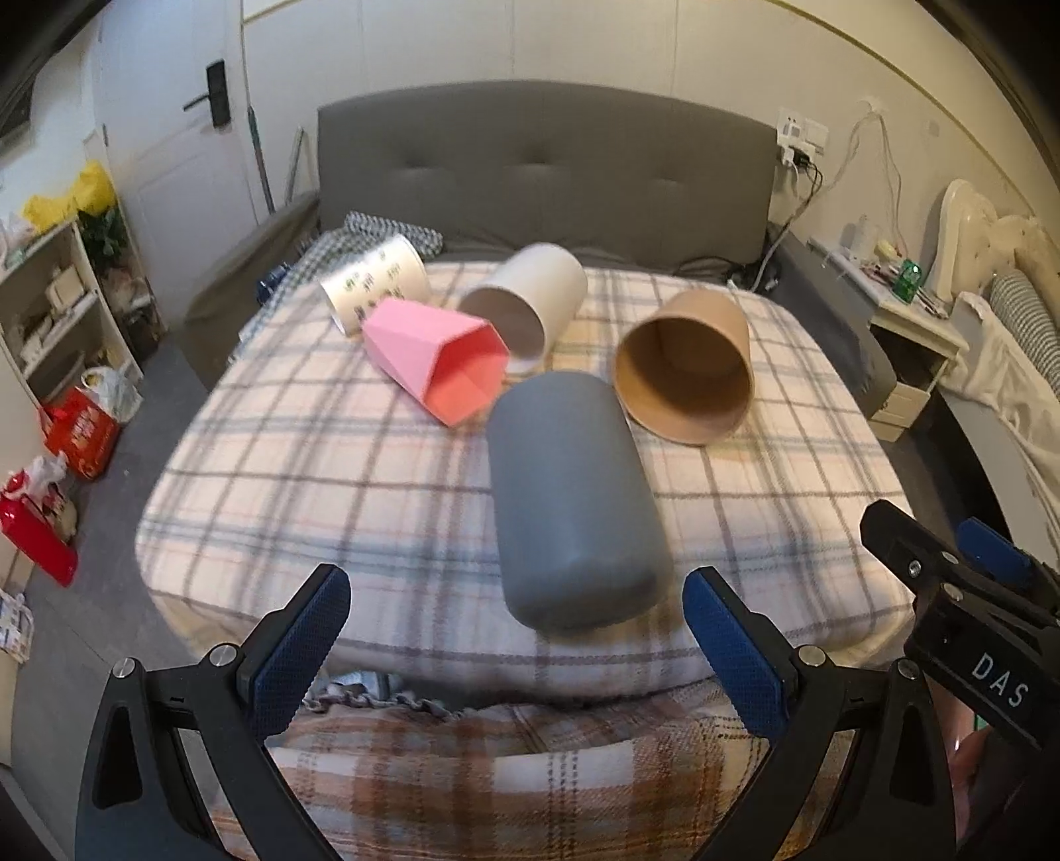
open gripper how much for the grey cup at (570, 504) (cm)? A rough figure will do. The real-world width of the grey cup at (570, 504) is close to 6 centimetres.
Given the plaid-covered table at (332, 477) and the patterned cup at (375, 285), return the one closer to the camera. Of the plaid-covered table at (332, 477) and the patterned cup at (375, 285), the one in front from the camera's view is the plaid-covered table.
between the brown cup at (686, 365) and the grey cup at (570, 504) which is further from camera Between the brown cup at (686, 365) and the grey cup at (570, 504), the one lying at greater depth is the brown cup.
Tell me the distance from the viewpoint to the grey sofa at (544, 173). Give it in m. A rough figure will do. The estimated depth of the grey sofa at (544, 173) from the camera is 0.78 metres.
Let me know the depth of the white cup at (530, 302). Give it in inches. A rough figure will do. The estimated depth of the white cup at (530, 302) from the camera is 10 inches.
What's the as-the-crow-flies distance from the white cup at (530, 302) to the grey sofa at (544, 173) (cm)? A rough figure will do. A string stretched from the white cup at (530, 302) to the grey sofa at (544, 173) would measure 77 centimetres.
